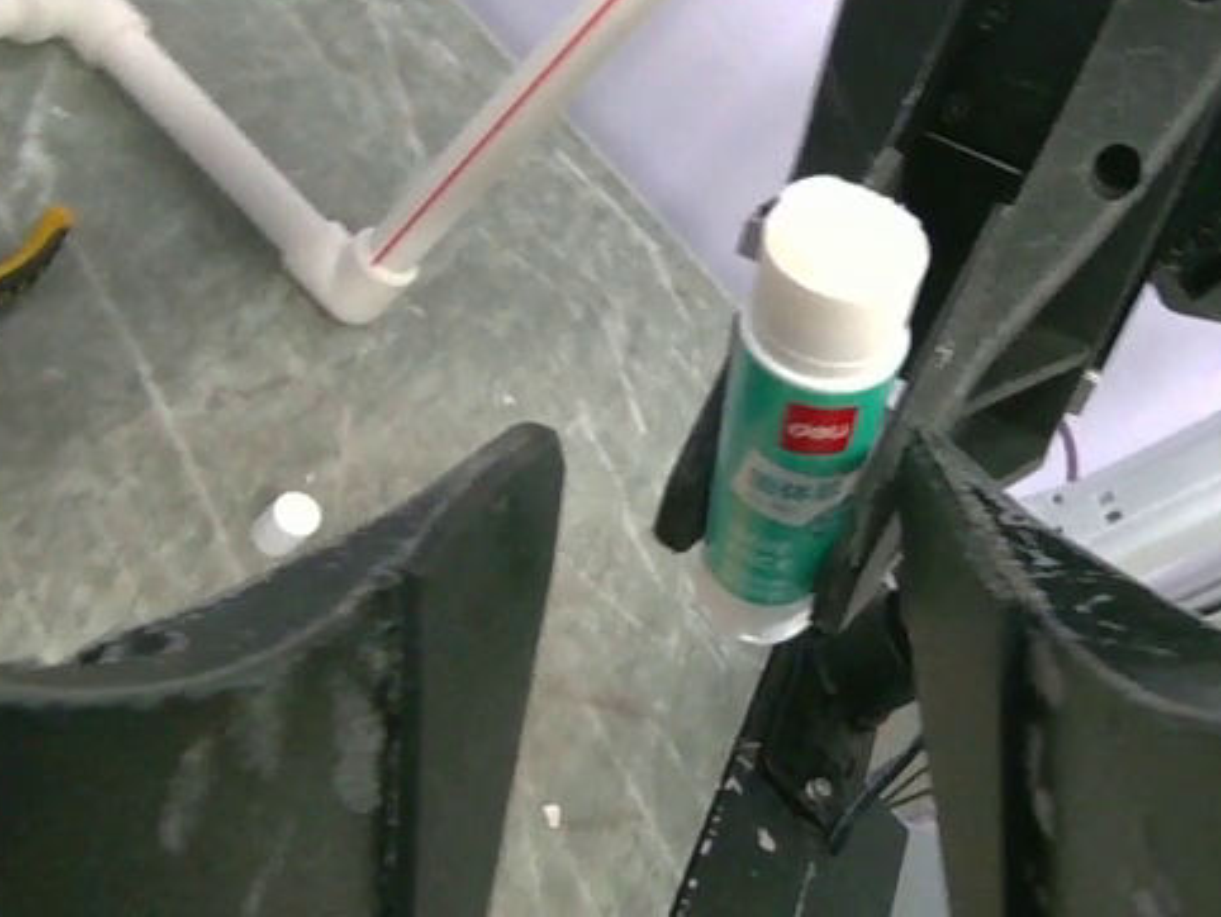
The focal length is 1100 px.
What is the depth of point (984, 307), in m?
0.16
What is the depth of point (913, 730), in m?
0.67
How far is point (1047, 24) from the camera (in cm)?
19.0
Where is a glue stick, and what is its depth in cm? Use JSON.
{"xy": [842, 246], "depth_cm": 11.4}
